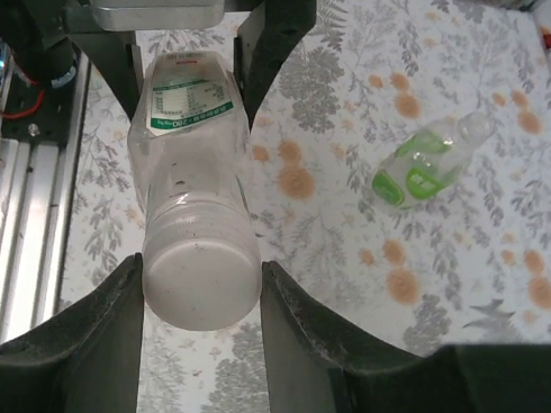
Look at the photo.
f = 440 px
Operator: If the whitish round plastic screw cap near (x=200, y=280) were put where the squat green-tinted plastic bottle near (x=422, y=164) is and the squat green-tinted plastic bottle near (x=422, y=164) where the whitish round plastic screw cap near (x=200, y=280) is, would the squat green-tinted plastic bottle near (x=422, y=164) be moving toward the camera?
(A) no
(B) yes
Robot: (B)
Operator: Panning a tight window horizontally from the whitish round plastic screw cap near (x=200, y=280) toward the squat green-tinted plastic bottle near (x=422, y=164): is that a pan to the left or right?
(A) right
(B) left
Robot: (A)
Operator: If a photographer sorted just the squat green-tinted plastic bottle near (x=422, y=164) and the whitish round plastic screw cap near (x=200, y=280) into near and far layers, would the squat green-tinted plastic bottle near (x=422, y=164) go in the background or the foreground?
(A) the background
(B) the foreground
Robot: (A)
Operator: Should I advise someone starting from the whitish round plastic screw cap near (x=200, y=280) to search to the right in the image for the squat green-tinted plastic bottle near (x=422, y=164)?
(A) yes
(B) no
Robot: (A)
